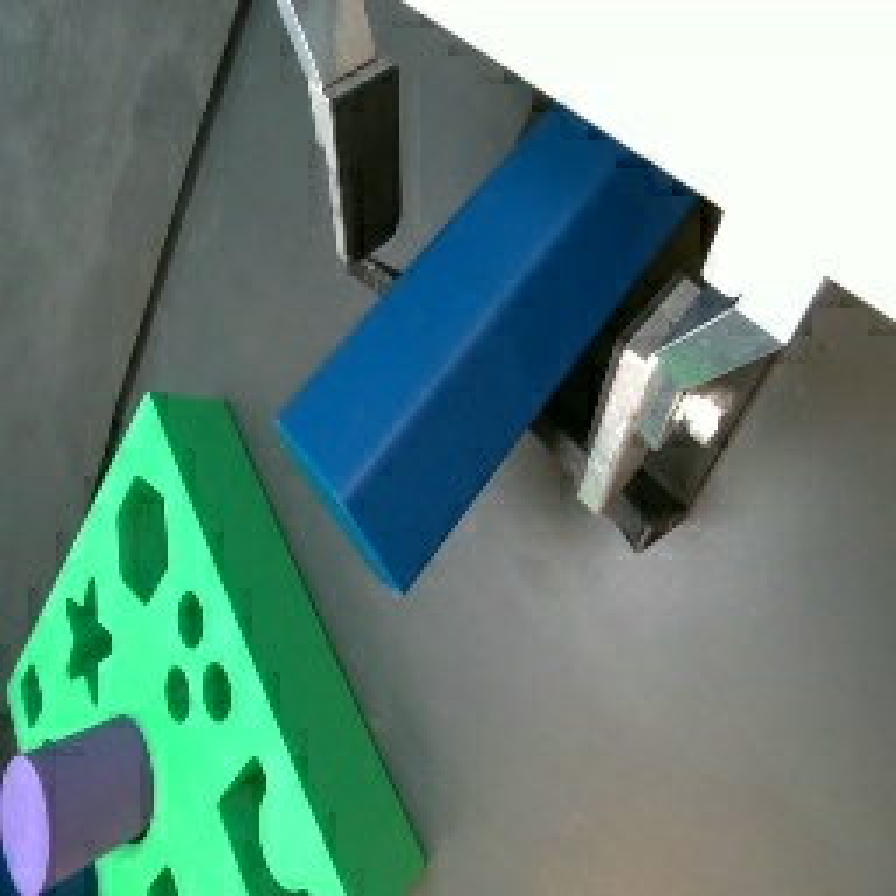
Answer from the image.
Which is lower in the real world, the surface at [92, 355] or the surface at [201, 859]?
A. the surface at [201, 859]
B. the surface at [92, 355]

B. the surface at [92, 355]

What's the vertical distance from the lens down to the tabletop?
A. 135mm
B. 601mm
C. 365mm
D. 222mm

D. 222mm

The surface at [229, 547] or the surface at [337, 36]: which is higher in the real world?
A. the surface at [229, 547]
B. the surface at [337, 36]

B. the surface at [337, 36]

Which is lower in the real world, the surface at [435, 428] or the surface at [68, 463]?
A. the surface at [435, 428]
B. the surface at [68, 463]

B. the surface at [68, 463]

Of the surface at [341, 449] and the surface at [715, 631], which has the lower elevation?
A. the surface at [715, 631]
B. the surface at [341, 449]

A. the surface at [715, 631]

